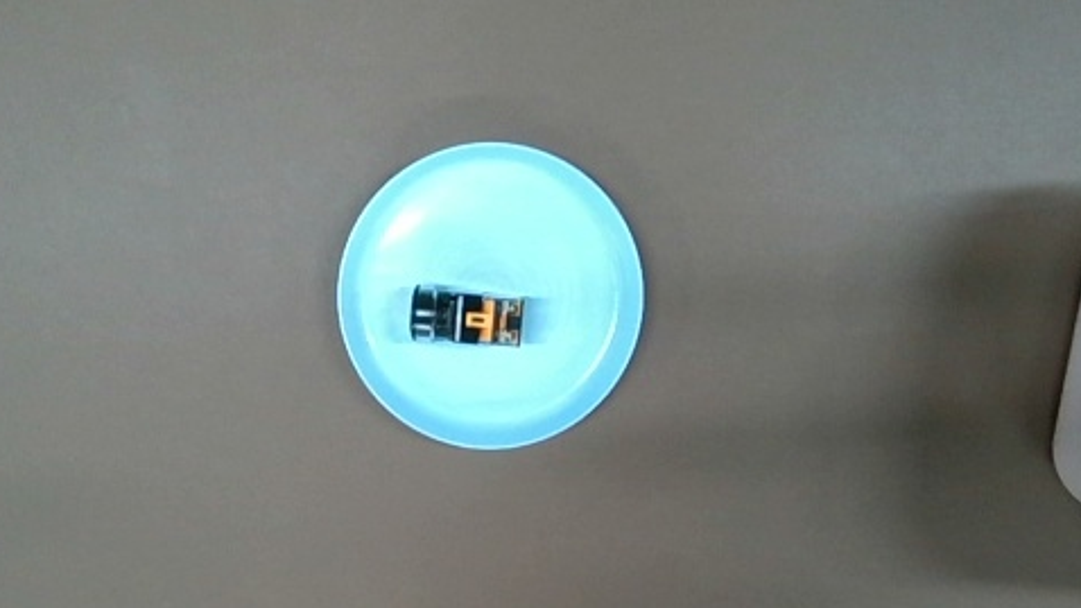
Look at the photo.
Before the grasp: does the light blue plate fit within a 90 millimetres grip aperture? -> nope
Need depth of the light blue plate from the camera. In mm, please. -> around 534 millimetres
